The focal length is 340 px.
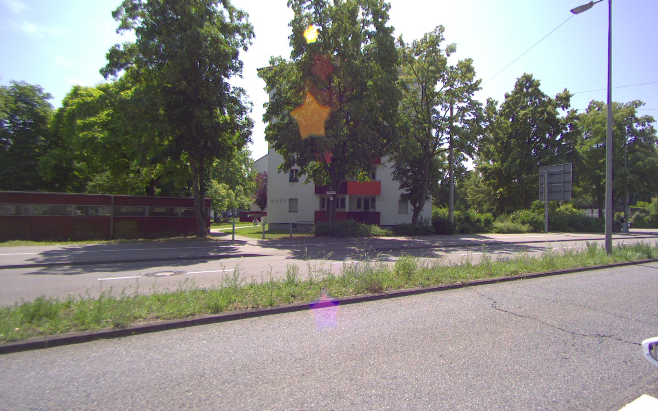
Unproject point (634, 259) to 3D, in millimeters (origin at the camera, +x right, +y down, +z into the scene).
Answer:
(9306, 1530, 10351)

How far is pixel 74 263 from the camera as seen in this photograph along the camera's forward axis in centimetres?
798

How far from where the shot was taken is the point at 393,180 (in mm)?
30305

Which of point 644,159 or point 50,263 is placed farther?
point 644,159

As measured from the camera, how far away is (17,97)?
2282 cm

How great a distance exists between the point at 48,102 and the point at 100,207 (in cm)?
1565

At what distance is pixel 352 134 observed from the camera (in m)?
18.8

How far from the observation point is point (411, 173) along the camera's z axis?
962 inches

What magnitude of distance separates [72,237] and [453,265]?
13.4m

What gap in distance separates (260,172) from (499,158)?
122ft

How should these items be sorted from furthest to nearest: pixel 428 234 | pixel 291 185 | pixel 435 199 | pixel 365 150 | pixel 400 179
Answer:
pixel 435 199, pixel 291 185, pixel 400 179, pixel 428 234, pixel 365 150

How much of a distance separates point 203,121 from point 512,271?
1286cm

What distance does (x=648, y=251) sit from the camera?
11862 mm

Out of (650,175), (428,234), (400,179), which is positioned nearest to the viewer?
(428,234)

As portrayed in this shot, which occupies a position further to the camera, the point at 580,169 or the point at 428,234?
the point at 580,169

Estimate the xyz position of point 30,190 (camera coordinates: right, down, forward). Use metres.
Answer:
(-13.86, -0.75, 15.52)

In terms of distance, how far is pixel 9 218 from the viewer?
15175mm

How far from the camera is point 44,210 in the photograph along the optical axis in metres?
15.8

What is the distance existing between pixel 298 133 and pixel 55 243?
10961mm

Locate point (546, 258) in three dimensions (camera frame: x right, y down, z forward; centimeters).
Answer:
(551, 124, 865)

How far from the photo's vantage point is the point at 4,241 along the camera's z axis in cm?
1085

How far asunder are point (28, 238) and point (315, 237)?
10913 millimetres

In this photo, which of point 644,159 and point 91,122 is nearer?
point 91,122
